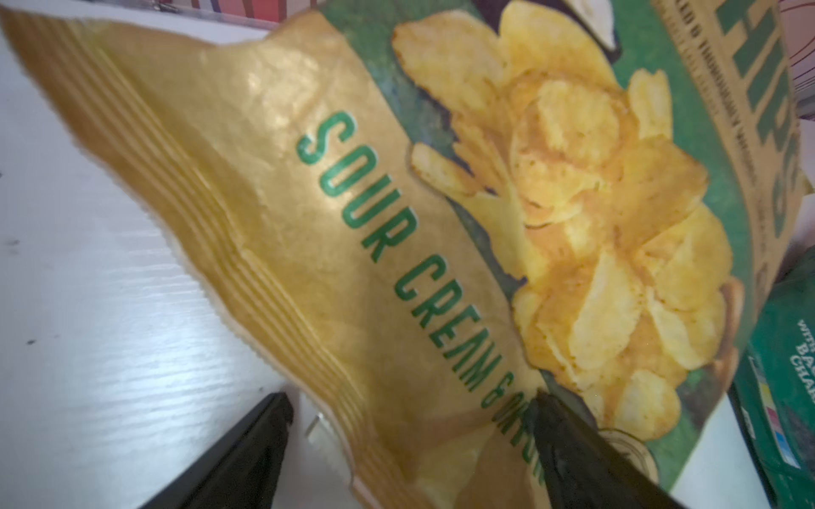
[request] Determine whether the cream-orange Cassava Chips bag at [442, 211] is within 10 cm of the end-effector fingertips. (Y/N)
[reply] Y.
